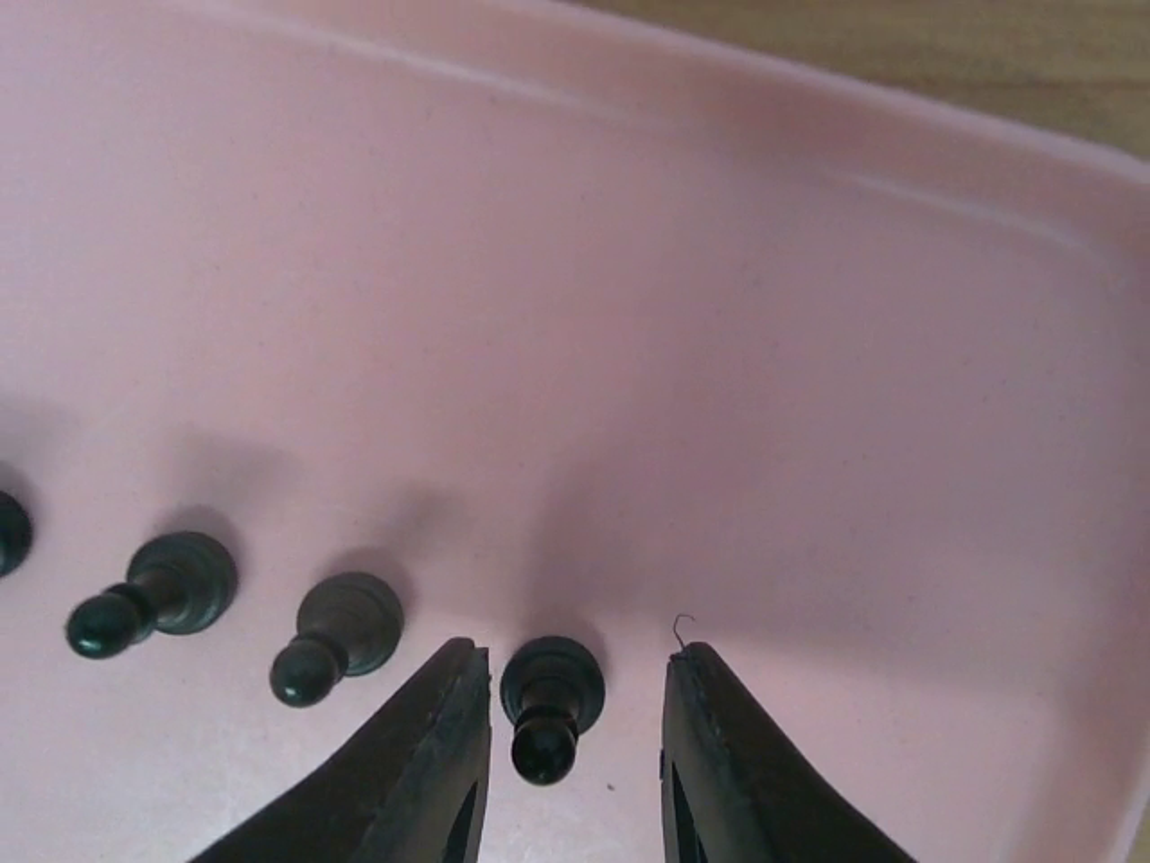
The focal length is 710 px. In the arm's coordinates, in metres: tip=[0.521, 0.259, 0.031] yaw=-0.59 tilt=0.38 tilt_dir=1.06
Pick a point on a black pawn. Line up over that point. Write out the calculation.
Black pawn: at (349, 621)
Where the gripper would land: (585, 661)
Offset right in the picture ≈ -0.033 m
Offset up in the picture ≈ 0.007 m
Picture right, in the arm's axes = (cos(yaw), sin(yaw)) = (cos(-0.59), sin(-0.59)) = (0.831, -0.556)
Picture up, in the arm's axes = (-sin(yaw), cos(yaw)) = (0.556, 0.831)
Move = offset right * picture right + offset up * picture up = -0.033 * (0.831, -0.556) + 0.007 * (0.556, 0.831) = (-0.024, 0.024) m
Target = tip + move = (0.521, 0.259) + (-0.024, 0.024) = (0.497, 0.283) m
Distance to move = sqrt((-0.024)^2 + 0.024^2) = 0.034 m
Lined up already (within 0.02 m)? 0.034 >= 0.02, so no
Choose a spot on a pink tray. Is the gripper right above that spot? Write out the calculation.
Pink tray: at (633, 324)
Where the gripper would land: (585, 661)
Offset right in the picture ≈ 0.007 m
Offset up in the picture ≈ 0.049 m
Picture right, in the arm's axes = (cos(yaw), sin(yaw)) = (cos(-0.59), sin(-0.59)) = (0.831, -0.556)
Picture up, in the arm's axes = (-sin(yaw), cos(yaw)) = (0.556, 0.831)
Move = offset right * picture right + offset up * picture up = 0.007 * (0.831, -0.556) + 0.049 * (0.556, 0.831) = (0.033, 0.037) m
Target = tip + move = (0.521, 0.259) + (0.033, 0.037) = (0.554, 0.296) m
Distance to move = sqrt(0.033^2 + 0.037^2) = 0.050 m
Lined up (within 0.02 m)? 0.050 >= 0.02, so no
